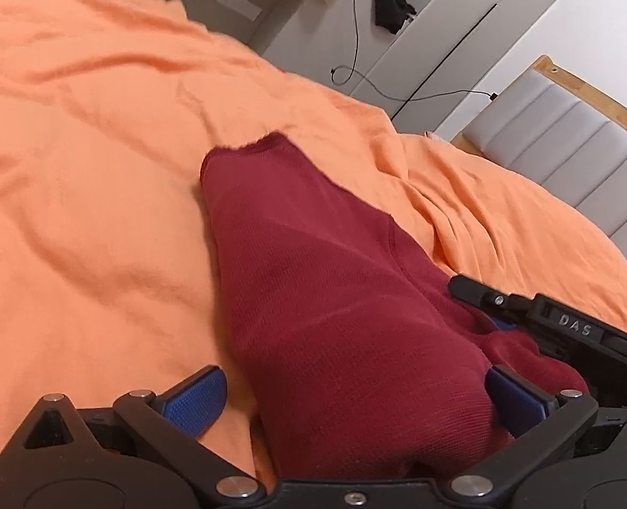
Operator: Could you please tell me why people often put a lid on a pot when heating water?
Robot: A lid keeps heat and steam in, so the water boils sooner and less energy is used.
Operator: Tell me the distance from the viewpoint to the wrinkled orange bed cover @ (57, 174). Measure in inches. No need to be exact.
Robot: Around 7 in
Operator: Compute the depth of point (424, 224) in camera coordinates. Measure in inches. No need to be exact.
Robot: Around 18 in
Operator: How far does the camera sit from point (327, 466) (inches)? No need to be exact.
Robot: Around 4 in
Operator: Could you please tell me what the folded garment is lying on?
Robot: The dark red garment is lying on the orange bed cover.
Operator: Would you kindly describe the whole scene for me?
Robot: A dark red garment lies on a wrinkled orange cover, with black gripper jaws with blue pads around its near end. Another black gripper arm reaches in from the right. In the background there are pale panels, a thin dark cable and a light padded headboard with a wooden edge.
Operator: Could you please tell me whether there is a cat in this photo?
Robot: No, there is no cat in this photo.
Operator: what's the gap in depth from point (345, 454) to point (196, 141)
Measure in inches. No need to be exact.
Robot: Around 7 in
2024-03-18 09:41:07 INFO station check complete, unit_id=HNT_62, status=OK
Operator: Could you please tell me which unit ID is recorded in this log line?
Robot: The unit ID recorded in the log line is HNT_62.
